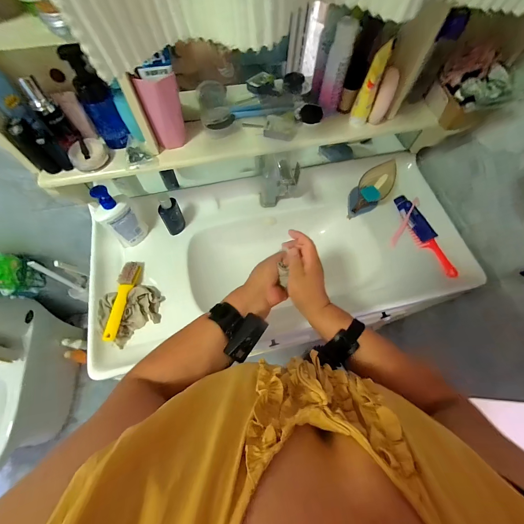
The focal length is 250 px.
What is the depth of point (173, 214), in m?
0.664
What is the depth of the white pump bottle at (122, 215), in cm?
64.2
